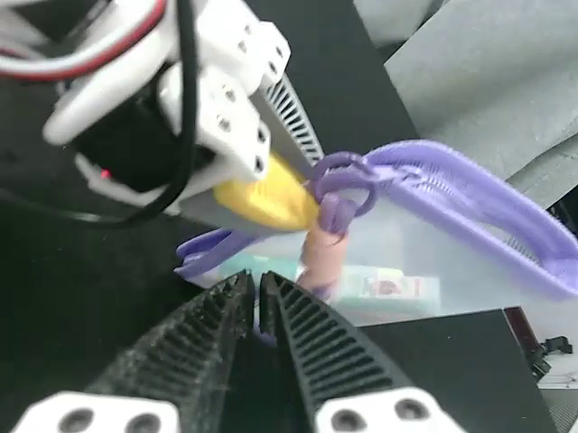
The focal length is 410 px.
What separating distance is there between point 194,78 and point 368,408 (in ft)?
0.263

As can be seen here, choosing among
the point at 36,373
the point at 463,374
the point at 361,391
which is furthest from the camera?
the point at 463,374

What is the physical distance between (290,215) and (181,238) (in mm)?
177

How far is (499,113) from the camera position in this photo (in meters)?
0.586

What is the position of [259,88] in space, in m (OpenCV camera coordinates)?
(-0.008, -0.041, 0.138)

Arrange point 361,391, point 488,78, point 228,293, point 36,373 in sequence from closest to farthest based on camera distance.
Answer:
point 361,391
point 228,293
point 36,373
point 488,78

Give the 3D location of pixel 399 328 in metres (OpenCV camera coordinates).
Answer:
(0.108, 0.111, 0.385)

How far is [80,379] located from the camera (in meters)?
0.242

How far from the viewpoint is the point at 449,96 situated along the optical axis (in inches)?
24.25

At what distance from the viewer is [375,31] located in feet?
2.186

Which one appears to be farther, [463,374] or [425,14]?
[425,14]

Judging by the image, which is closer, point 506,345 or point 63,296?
point 63,296

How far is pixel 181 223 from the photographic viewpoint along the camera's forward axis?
0.309 meters

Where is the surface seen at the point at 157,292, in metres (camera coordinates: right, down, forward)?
(-0.087, 0.057, 0.283)

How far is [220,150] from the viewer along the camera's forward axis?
109 millimetres

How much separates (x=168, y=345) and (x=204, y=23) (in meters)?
0.080

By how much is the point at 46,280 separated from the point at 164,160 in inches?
7.26

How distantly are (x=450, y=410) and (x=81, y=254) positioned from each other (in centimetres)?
34.4

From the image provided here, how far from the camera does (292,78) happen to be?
0.437 m

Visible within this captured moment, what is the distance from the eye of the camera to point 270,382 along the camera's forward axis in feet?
0.989

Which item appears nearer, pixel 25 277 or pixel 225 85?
pixel 225 85

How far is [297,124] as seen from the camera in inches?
6.08

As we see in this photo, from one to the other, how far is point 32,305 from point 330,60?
1.282ft
